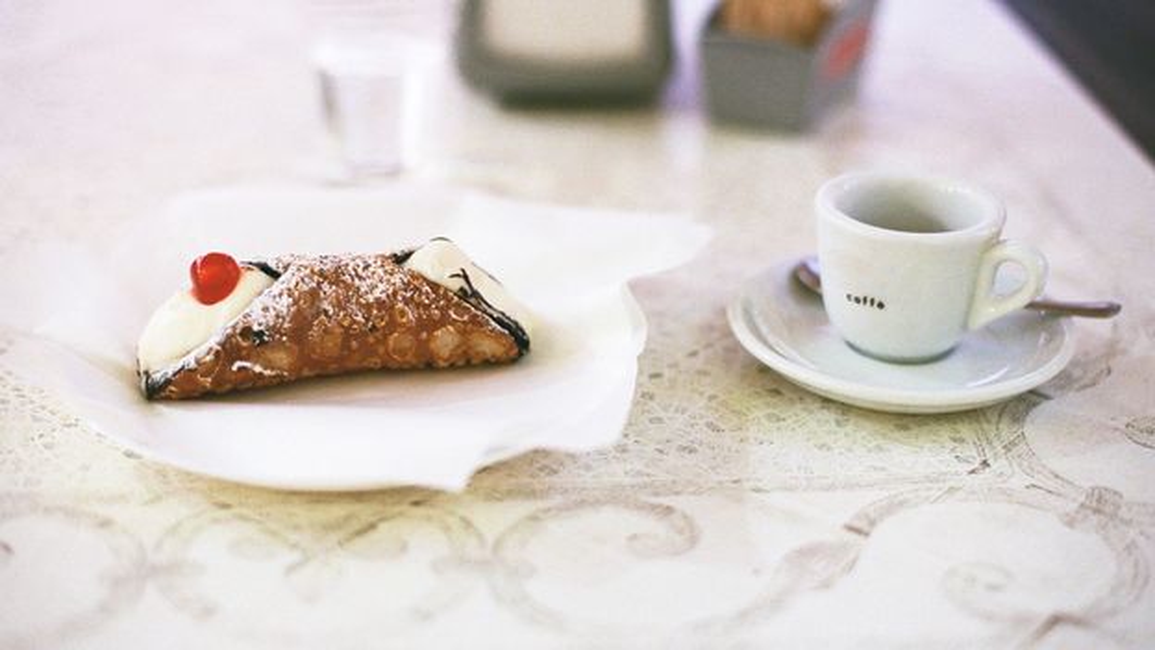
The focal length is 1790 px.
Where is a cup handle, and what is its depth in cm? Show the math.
Position in the image: (1015, 299)
Endpoints: (968, 326), (1033, 249)
Span in pixels = sqrt((1033 - 968)**2 + (326 - 249)**2) = 101 px
Physical span ~ 3.5 cm
Depth = focal length * physical span / span in pixels = 1790 * 3.5 / 101 = 62.0 cm
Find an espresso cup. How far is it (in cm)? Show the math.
Position in the image: (915, 263)
Endpoints: (819, 243), (1041, 289)
Span in pixels = sqrt((1041 - 819)**2 + (289 - 243)**2) = 227 px
Physical span ~ 7.9 cm
Depth = focal length * physical span / span in pixels = 1790 * 7.9 / 227 = 62.3 cm
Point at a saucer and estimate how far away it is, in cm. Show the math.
Position in the image: (881, 382)
Endpoints: (730, 326), (1059, 371)
Span in pixels = sqrt((1059 - 730)**2 + (371 - 326)**2) = 332 px
Physical span ~ 11.9 cm
Depth = focal length * physical span / span in pixels = 1790 * 11.9 / 332 = 64.2 cm
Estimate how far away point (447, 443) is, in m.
0.561
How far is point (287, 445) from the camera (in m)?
0.570
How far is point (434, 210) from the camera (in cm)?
71.4
